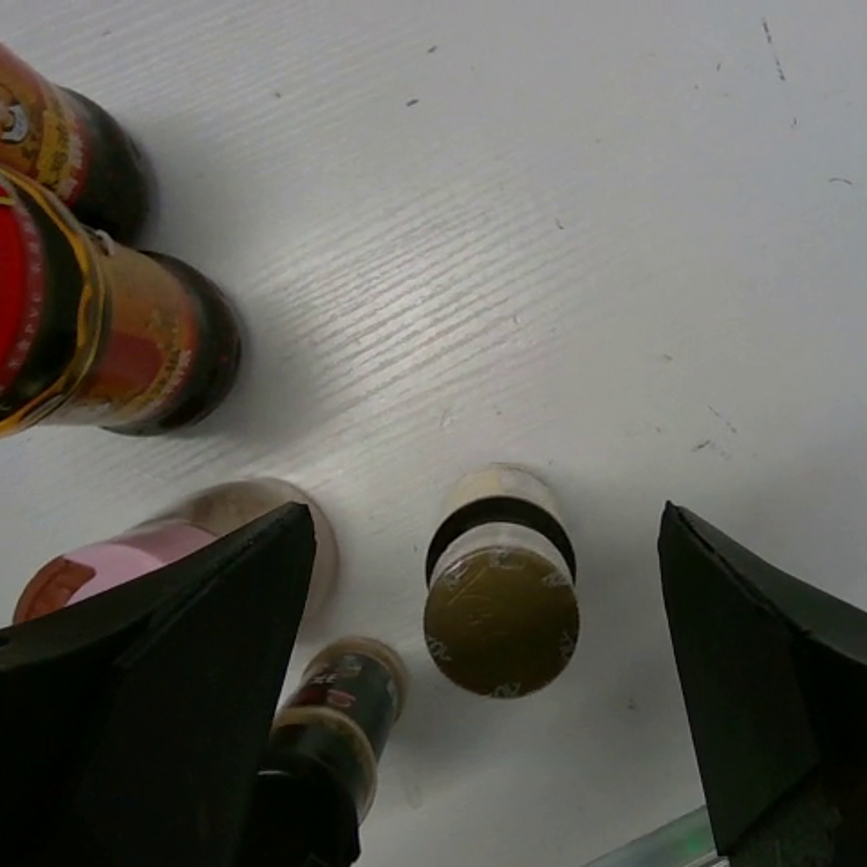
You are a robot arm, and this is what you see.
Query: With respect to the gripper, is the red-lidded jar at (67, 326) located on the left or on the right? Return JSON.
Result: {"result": "left"}
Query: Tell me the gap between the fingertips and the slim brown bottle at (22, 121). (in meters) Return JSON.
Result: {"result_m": 0.175}
